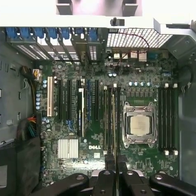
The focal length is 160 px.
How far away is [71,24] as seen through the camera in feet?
0.716

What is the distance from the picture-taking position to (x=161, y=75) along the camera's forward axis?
367 mm

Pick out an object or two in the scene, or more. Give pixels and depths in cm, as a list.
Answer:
- processor socket (140, 125): 35.4 cm

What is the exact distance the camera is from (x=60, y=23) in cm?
21.9

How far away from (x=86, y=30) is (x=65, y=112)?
0.606 feet

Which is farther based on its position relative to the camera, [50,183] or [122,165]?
[50,183]

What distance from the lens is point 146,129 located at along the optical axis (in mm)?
354

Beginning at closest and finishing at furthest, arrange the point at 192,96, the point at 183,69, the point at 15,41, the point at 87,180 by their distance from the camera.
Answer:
the point at 87,180, the point at 15,41, the point at 192,96, the point at 183,69

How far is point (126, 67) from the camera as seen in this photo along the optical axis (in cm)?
36.7

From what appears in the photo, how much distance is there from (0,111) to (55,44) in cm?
13.8

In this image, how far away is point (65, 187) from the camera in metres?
0.096

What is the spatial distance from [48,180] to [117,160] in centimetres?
27.5

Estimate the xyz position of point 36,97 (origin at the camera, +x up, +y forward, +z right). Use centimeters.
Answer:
(0.0, 36.1, -13.4)

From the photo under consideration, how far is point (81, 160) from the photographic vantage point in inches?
14.16

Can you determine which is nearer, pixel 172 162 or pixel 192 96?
pixel 192 96

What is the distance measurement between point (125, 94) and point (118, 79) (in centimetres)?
3.8

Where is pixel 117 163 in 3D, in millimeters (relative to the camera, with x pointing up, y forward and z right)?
(-59, 145, 18)

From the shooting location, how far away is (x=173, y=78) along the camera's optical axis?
1.200 feet
